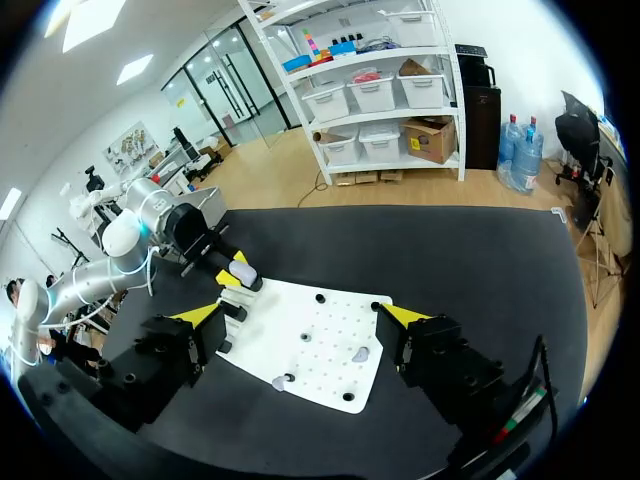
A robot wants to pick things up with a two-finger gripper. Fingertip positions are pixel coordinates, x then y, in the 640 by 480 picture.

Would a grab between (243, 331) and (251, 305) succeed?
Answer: Yes

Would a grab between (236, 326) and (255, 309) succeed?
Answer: Yes

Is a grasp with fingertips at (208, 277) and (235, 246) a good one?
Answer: No

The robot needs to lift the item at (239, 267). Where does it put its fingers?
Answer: [[240, 289], [244, 249]]

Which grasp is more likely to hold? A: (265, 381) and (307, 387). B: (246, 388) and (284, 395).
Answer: A

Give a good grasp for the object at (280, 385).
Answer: [[282, 399], [289, 365]]

